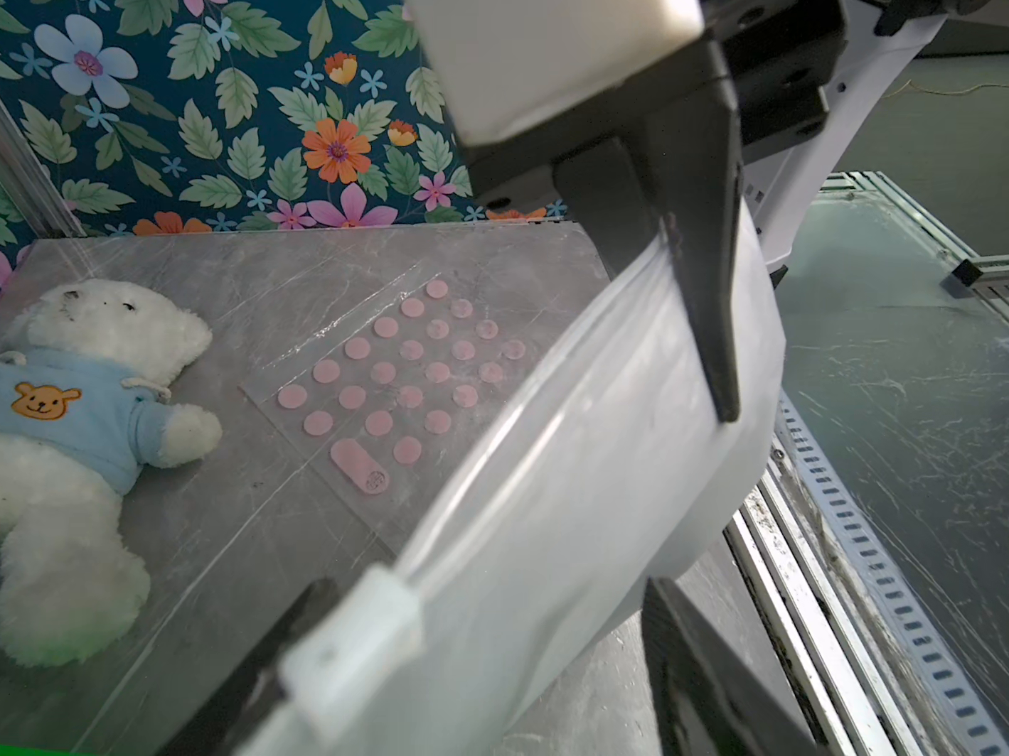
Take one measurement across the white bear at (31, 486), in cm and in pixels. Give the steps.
Actual size ≈ 26.0 cm
Endpoints: (31, 307), (31, 665)
Size in the image = 665 − 307 = 358 px
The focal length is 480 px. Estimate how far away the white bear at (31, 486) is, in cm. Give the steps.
Depth = focal length × actual size / size in the image = 480 × 26.0 / 358 = 34.9 cm
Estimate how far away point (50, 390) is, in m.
0.36
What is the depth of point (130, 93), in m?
0.55
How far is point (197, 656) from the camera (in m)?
0.34
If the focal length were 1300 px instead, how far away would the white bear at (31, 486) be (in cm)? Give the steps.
Depth = focal length × actual size / size in the image = 1300 × 26.0 / 358 = 94.4 cm
